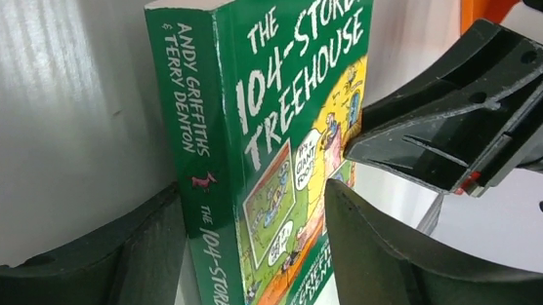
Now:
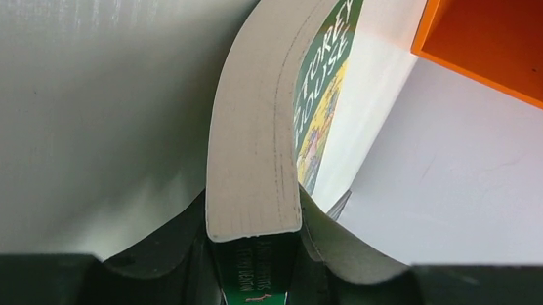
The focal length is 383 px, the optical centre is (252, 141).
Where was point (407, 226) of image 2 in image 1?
[512, 218]
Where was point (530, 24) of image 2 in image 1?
out of view
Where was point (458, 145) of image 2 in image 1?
hidden
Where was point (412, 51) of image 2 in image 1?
hidden
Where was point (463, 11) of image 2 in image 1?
[504, 1]
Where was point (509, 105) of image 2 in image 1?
out of view
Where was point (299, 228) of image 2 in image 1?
on the gripper
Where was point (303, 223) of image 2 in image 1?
on the gripper
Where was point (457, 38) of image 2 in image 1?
hidden
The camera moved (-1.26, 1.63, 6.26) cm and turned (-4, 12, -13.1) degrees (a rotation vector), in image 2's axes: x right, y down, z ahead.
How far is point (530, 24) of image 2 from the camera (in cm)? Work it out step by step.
Same point in image 1: out of view, so can't triangulate
Estimated depth ≈ 49.6 cm
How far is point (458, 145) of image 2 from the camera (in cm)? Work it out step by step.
Same point in image 1: hidden, so can't triangulate
Estimated depth ≈ 67.4 cm
